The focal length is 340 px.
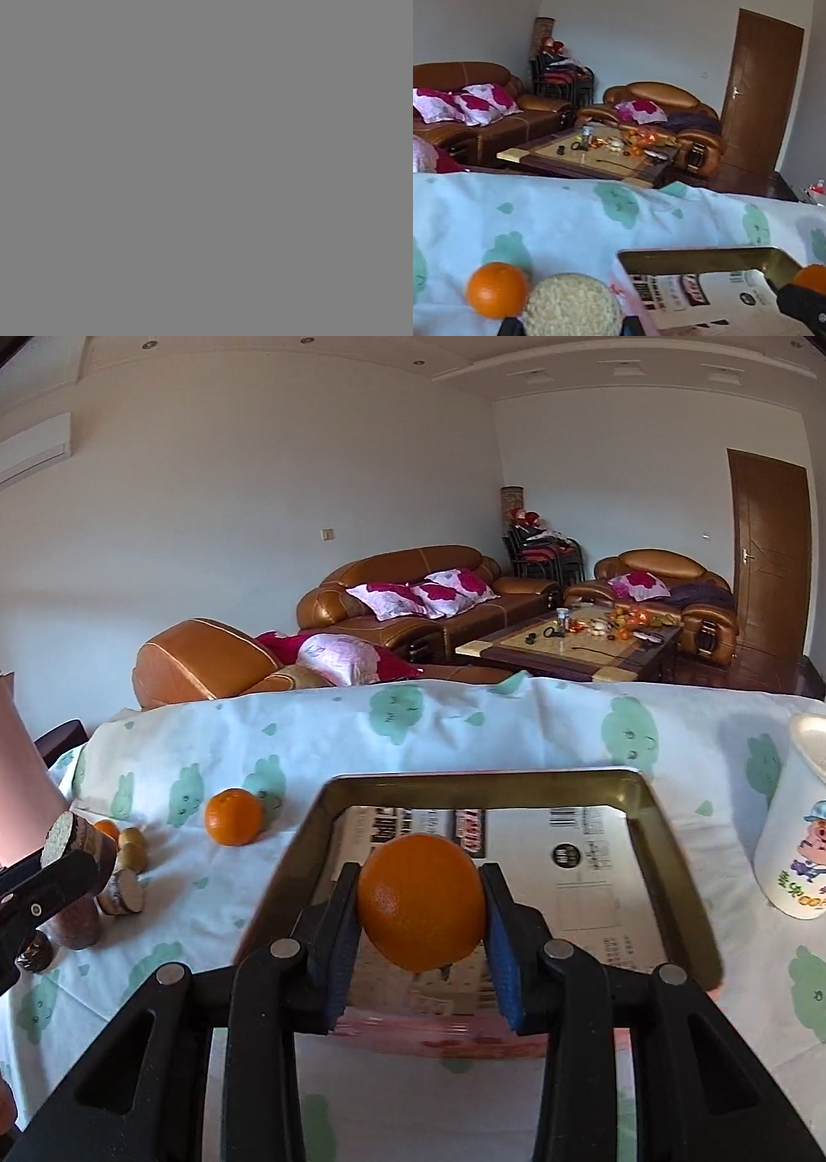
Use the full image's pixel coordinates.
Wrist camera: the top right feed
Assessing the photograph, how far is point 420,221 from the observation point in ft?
0.866

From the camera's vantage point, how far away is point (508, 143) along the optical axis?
2519 millimetres

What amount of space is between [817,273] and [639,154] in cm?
191.4

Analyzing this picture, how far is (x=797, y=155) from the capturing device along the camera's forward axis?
12.778 feet

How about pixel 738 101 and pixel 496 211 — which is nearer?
pixel 496 211

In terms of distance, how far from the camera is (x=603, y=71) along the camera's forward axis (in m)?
4.504

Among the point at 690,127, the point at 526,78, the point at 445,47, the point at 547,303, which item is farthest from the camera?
the point at 526,78

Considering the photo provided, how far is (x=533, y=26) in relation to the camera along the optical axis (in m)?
4.417

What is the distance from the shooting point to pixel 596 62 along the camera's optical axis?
449.0 cm

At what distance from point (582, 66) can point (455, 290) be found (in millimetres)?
4537

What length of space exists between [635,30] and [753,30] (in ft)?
5.141

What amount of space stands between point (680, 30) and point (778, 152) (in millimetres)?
2032

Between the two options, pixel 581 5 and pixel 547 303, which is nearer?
pixel 547 303

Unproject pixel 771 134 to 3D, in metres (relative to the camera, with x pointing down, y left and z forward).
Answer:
(-0.527, -2.057, 4.323)

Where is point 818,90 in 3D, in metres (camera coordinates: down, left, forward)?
(-1.038, -2.382, 3.558)

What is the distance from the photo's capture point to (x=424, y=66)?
2.446m

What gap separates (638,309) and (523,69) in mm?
4576

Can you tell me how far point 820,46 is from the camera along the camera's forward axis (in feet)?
11.570

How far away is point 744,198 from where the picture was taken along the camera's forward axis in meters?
0.418

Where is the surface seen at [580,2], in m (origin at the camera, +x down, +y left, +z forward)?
(-2.314, 0.450, 4.338)

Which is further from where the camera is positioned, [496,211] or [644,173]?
[644,173]

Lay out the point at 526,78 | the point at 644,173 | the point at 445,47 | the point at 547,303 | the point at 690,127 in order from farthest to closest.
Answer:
the point at 526,78 > the point at 690,127 > the point at 445,47 > the point at 644,173 > the point at 547,303

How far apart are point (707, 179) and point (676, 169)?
1.223 feet
